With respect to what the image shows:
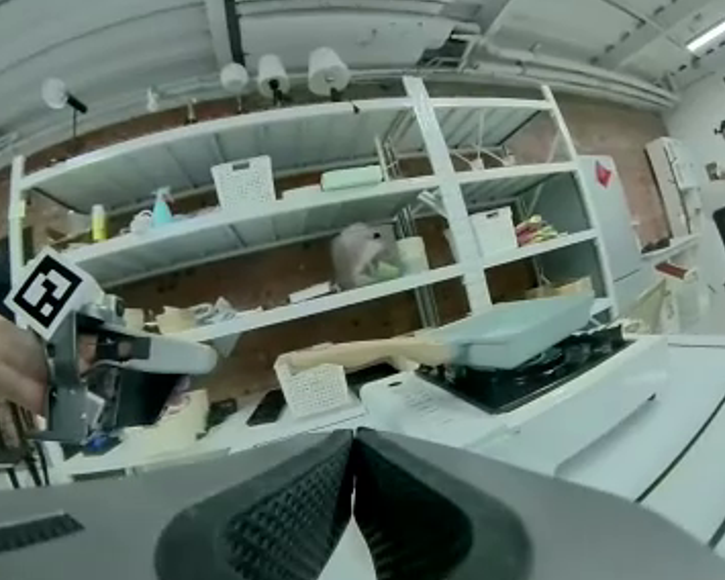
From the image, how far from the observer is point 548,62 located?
2044 mm

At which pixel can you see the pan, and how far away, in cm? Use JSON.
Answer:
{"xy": [534, 325], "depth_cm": 29.4}

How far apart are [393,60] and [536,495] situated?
249.4 cm

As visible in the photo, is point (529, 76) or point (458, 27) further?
point (529, 76)

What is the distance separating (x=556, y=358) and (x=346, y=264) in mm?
1045

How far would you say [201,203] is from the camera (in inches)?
65.20

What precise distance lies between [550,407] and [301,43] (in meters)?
2.137

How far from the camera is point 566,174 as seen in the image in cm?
173.9

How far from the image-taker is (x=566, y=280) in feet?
6.354

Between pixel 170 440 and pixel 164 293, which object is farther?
pixel 164 293

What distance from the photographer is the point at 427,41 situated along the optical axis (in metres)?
1.747

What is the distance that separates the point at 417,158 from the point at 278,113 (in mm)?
1165

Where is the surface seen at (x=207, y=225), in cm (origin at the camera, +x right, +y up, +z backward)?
(-59.3, 24.3, -109.8)

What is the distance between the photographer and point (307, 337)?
1799 mm

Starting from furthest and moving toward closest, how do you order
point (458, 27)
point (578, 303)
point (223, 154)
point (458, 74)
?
point (458, 74) → point (458, 27) → point (223, 154) → point (578, 303)

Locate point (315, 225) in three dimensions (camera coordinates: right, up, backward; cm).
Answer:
(-25.5, 34.8, -164.7)

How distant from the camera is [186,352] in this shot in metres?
0.243

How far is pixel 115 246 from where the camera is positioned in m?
1.014
